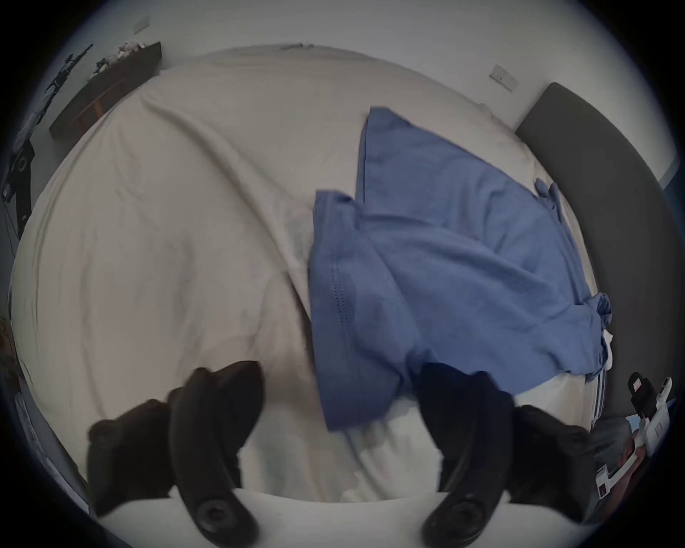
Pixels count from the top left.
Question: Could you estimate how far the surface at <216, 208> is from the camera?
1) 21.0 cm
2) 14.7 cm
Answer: 2)

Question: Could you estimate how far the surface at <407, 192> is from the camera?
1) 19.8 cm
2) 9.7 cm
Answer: 1)

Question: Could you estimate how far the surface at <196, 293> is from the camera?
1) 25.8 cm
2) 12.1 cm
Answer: 2)

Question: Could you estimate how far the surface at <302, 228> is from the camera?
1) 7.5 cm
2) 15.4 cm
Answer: 2)

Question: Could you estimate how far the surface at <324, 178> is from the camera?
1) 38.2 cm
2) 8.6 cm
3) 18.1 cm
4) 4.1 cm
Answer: 3)

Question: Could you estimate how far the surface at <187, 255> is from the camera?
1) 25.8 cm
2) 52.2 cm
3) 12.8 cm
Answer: 3)

